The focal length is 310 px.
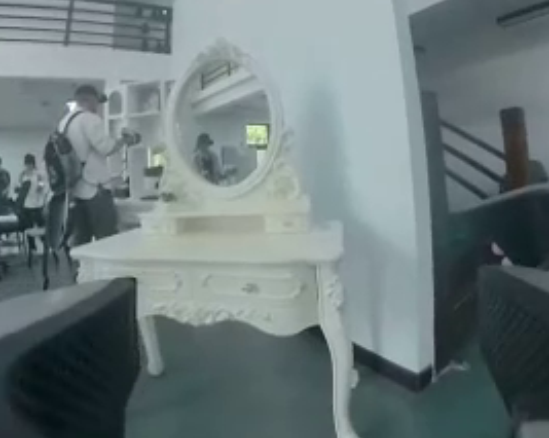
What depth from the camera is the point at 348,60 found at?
1315 millimetres

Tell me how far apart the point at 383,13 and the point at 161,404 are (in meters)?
2.030

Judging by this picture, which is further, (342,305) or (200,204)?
(200,204)

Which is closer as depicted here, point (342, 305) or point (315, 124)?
point (342, 305)

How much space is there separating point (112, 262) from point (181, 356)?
94.9cm

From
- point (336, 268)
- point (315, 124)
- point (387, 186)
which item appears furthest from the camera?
point (315, 124)

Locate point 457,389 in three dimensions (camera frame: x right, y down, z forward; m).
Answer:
(0.778, 0.809, 1.246)

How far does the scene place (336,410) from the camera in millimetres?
1067

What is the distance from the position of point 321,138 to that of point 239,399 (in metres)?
1.336

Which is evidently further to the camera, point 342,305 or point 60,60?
point 60,60

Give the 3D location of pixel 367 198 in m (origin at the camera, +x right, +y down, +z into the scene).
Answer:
(0.420, -0.084, 1.390)

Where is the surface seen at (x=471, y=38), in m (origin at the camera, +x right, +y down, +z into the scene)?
(2.458, -2.142, 2.944)

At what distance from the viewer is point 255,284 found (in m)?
1.003

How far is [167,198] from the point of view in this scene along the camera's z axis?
1.389 metres

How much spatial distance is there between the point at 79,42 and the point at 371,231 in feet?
16.436

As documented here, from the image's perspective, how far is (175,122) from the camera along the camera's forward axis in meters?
1.378

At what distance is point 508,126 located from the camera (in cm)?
195.9

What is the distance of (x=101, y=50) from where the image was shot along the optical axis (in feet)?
12.934

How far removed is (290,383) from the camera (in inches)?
59.94

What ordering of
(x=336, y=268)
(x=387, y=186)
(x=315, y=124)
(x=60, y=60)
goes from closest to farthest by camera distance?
(x=336, y=268)
(x=387, y=186)
(x=315, y=124)
(x=60, y=60)

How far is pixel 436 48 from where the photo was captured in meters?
3.390

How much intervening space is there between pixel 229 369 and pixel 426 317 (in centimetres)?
102.7

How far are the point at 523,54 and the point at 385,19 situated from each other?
112.75 inches
